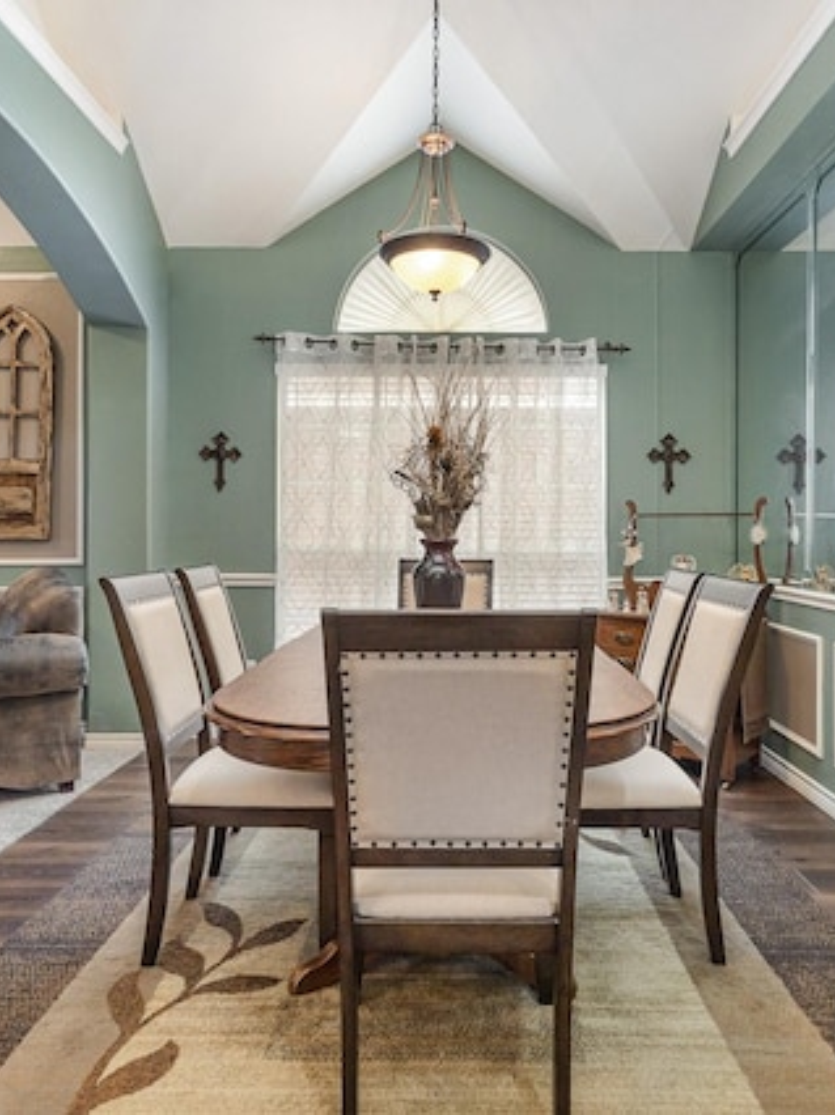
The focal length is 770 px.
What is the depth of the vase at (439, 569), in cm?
248.2
